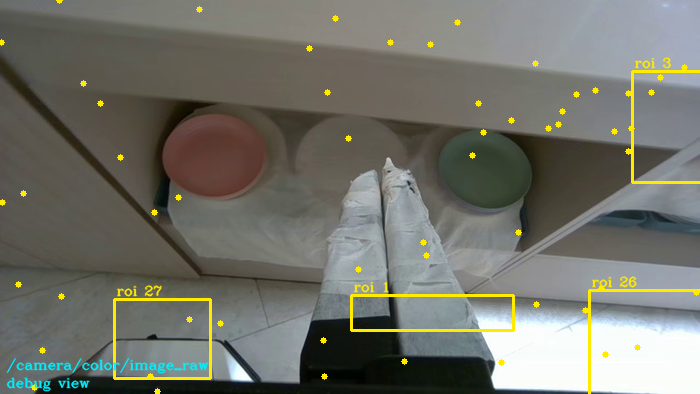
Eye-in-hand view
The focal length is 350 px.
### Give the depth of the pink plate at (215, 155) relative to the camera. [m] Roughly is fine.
The pink plate at (215, 155) sits about 0.74 m away.

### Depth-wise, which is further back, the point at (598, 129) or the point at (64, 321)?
Probably the point at (64, 321).

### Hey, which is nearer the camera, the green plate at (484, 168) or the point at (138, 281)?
Should be the green plate at (484, 168).

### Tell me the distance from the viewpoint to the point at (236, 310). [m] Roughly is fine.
1.06 m or so.

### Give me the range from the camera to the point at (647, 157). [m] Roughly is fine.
The depth is 0.49 m.

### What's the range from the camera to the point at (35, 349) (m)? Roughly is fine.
Depth: 0.98 m.

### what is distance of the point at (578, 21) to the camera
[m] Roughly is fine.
That's 0.37 m.

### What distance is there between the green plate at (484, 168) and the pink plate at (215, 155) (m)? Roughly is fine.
~0.57 m

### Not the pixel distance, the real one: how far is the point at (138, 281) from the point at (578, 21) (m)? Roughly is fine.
Straight line: 1.21 m.

